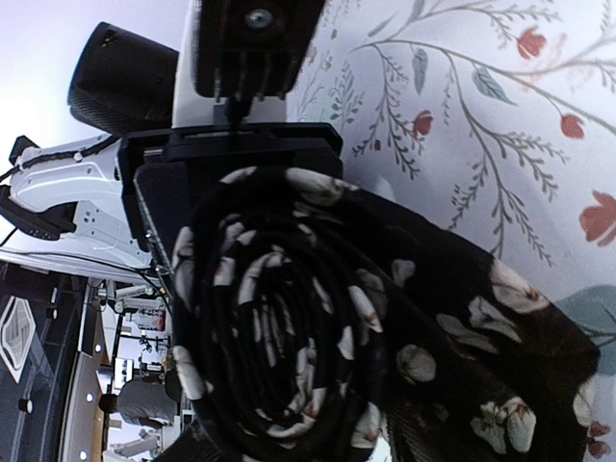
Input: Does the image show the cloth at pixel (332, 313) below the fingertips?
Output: no
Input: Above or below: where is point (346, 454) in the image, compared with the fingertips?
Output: below
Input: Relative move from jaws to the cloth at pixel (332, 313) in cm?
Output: right by 0.4, up by 4.1, back by 0.8
